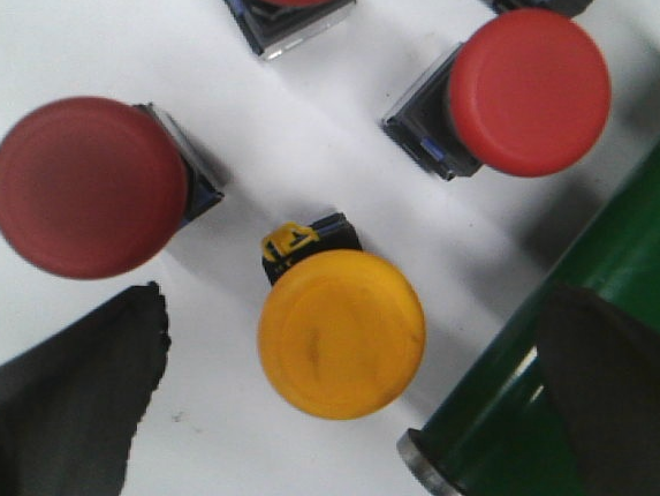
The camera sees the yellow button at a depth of 0.126 m.
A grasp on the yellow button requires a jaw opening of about 0.037 m.
